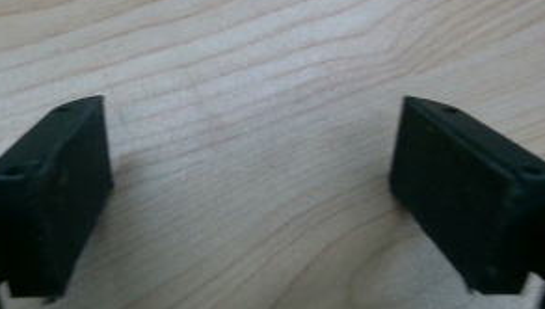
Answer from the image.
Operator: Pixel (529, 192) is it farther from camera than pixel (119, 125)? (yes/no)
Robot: no
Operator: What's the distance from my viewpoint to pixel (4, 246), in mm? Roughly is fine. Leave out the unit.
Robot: 61
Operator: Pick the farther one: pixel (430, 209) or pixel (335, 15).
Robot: pixel (335, 15)
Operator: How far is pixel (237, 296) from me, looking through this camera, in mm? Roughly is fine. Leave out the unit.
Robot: 92
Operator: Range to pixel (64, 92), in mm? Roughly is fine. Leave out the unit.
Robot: 106
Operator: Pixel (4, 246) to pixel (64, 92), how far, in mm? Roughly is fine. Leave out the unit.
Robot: 57
